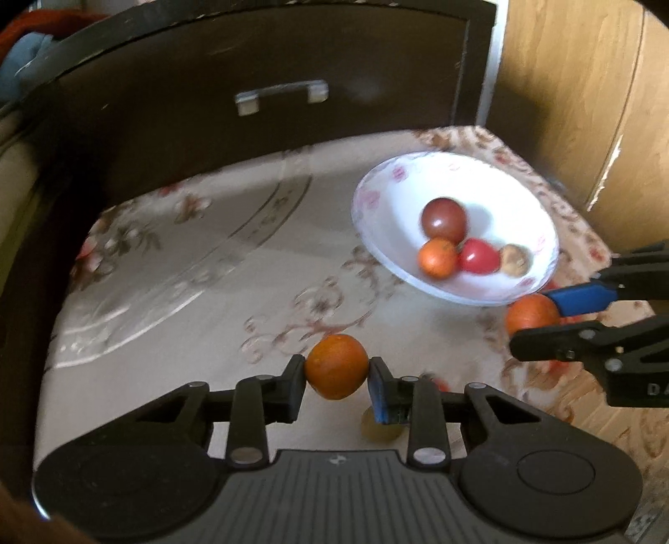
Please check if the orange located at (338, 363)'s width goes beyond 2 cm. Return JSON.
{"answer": true}
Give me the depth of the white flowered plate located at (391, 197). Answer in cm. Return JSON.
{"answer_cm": 28.1}
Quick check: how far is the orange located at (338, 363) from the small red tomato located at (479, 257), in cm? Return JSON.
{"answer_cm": 14.4}
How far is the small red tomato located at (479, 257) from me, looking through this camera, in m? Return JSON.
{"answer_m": 0.219}
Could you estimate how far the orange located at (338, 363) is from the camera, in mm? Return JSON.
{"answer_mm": 144}
